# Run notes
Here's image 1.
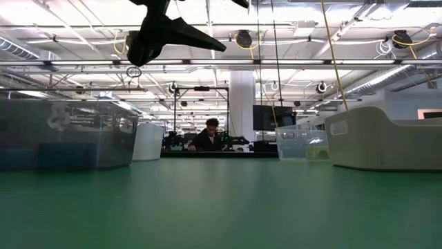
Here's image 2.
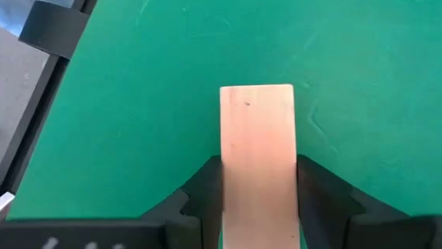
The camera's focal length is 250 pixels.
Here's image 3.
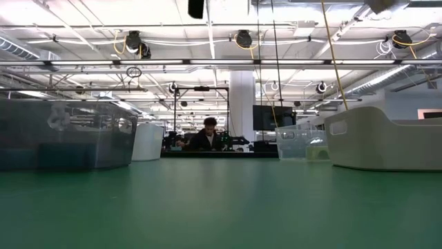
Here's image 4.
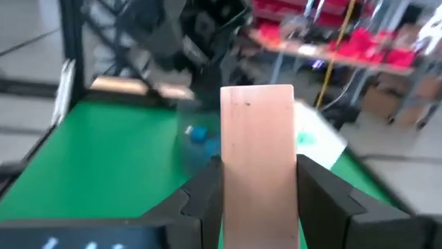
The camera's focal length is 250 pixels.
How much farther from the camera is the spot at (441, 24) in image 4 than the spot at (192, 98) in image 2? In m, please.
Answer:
2.424 m
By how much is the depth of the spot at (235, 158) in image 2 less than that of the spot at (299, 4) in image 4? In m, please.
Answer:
3.692 m
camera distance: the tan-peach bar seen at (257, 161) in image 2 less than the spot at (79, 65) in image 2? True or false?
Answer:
true
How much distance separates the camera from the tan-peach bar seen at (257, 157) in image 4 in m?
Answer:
roughly 0.093 m
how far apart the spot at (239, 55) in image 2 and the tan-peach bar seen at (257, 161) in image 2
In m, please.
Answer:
roughly 0.048 m
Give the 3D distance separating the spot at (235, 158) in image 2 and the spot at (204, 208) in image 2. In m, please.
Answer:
roughly 0.029 m
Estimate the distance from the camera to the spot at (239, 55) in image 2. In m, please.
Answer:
roughly 0.111 m
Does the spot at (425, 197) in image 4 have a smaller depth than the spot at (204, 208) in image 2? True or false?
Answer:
false
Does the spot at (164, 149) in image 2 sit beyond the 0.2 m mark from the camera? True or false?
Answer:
false
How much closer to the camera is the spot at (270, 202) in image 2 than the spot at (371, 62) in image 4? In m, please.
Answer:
2.416 m
